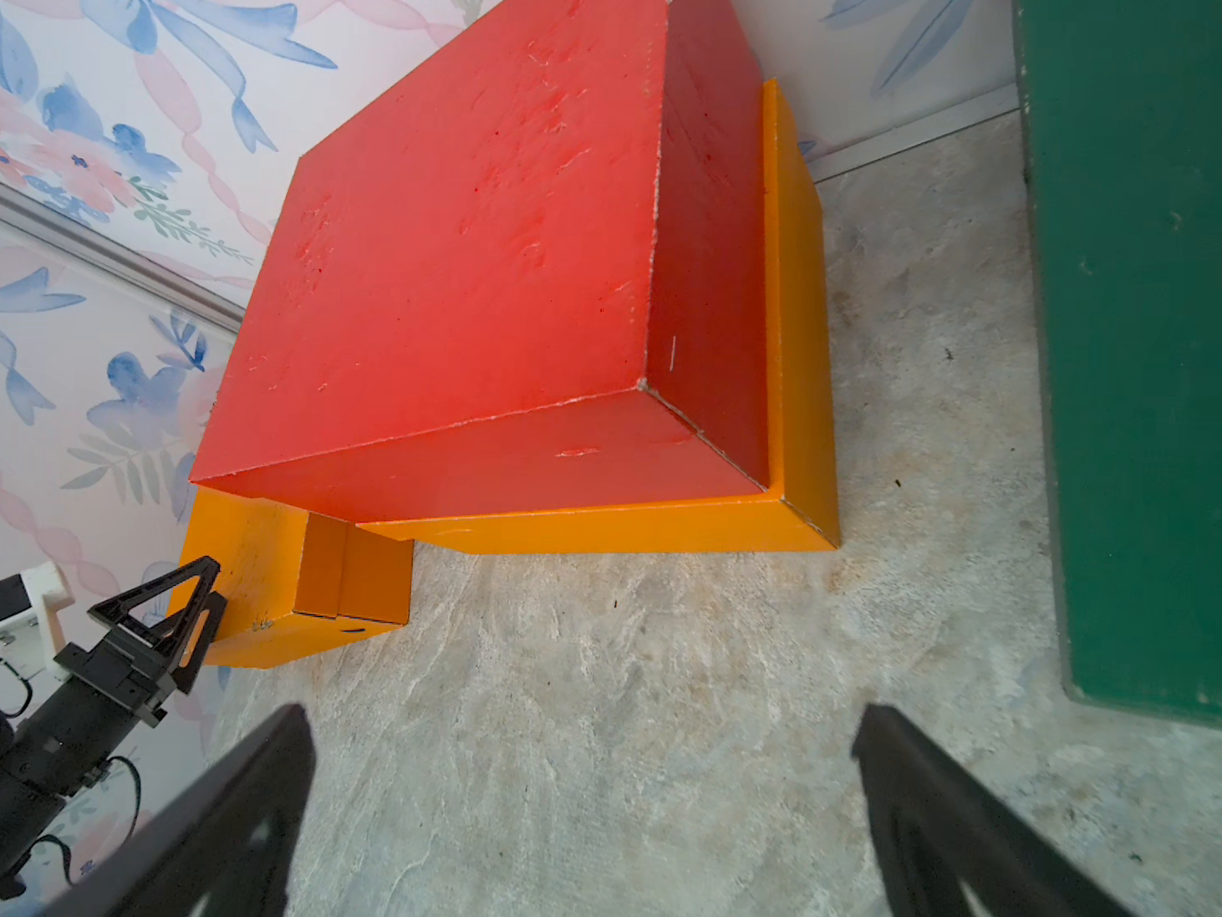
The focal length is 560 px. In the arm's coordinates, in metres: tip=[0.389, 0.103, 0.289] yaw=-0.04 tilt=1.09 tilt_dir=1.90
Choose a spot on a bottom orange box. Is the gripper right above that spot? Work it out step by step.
Bottom orange box: at (787, 517)
Spot straight below the gripper: (896, 749)
Gap right in the image ≈ -0.013 m
Gap up in the image ≈ 0.093 m
Image right, in the arm's axes = (cos(yaw), sin(yaw)) = (cos(-0.04), sin(-0.04)) = (0.999, -0.040)
Image up, in the arm's axes = (-sin(yaw), cos(yaw)) = (0.040, 0.999)
Move = gap right × image right + gap up × image up = -0.013 × (0.999, -0.040) + 0.093 × (0.040, 0.999) = (-0.009, 0.093) m
Goal = tip + move = (0.389, 0.103) + (-0.009, 0.093) = (0.380, 0.196) m
Length of the move = √((-0.009)² + 0.093²) = 0.093 m
Lined up (within 0.02 m)? 0.093 ≥ 0.02, so no
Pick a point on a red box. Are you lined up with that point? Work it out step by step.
Red box: at (503, 347)
Spot straight below the gripper: (896, 749)
Gap right in the image ≈ -0.070 m
Gap up in the image ≈ 0.124 m
Image right, in the arm's axes = (cos(yaw), sin(yaw)) = (cos(-0.04), sin(-0.04)) = (0.999, -0.040)
Image up, in the arm's axes = (-sin(yaw), cos(yaw)) = (0.040, 0.999)
Move = gap right × image right + gap up × image up = -0.070 × (0.999, -0.040) + 0.124 × (0.040, 0.999) = (-0.065, 0.127) m
Goal = tip + move = (0.389, 0.103) + (-0.065, 0.127) = (0.324, 0.230) m
Length of the move = √((-0.065)² + 0.127²) = 0.143 m
Lined up (within 0.02 m)? 0.143 ≥ 0.02, so no
